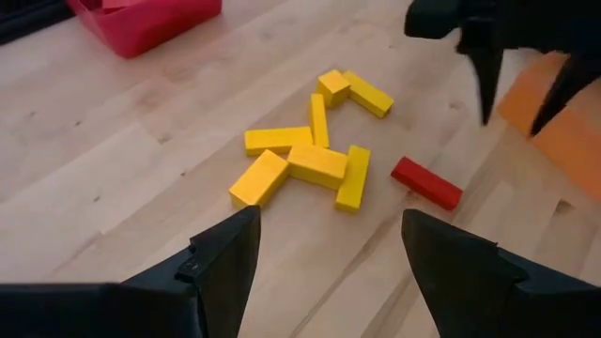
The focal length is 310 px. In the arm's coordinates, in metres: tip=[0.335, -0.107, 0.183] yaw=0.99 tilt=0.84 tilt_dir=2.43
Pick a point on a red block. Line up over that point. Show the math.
Red block: at (427, 183)
Going straight down, the gripper lands at: (284, 290)
Gap right in the image ≈ 0.153 m
Gap up in the image ≈ 0.110 m
Image right, in the arm's axes = (cos(yaw), sin(yaw)) = (cos(0.99), sin(0.99)) = (0.549, 0.836)
Image up, in the arm's axes = (-sin(yaw), cos(yaw)) = (-0.836, 0.549)
Move = gap right × image right + gap up × image up = 0.153 × (0.549, 0.836) + 0.110 × (-0.836, 0.549) = (-0.008, 0.188) m
New position = tip + move = (0.335, -0.107) + (-0.008, 0.188) = (0.327, 0.081) m
Distance to move = √((-0.008)² + 0.188²) = 0.188 m
Lined up to begin with (within 0.02 m)? 0.188 ≥ 0.02, so no
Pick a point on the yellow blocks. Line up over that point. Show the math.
Yellow blocks: at (310, 161)
Going straight down, the gripper lands at: (284, 290)
Gap right in the image ≈ 0.021 m
Gap up in the image ≈ 0.123 m
Image right, in the arm's axes = (cos(yaw), sin(yaw)) = (cos(0.99), sin(0.99)) = (0.549, 0.836)
Image up, in the arm's axes = (-sin(yaw), cos(yaw)) = (-0.836, 0.549)
Move = gap right × image right + gap up × image up = 0.021 × (0.549, 0.836) + 0.123 × (-0.836, 0.549) = (-0.091, 0.085) m
New position = tip + move = (0.335, -0.107) + (-0.091, 0.085) = (0.244, -0.022) m
Distance to move = √((-0.091)² + 0.085²) = 0.125 m
Lined up to begin with (within 0.02 m)? 0.125 ≥ 0.02, so no
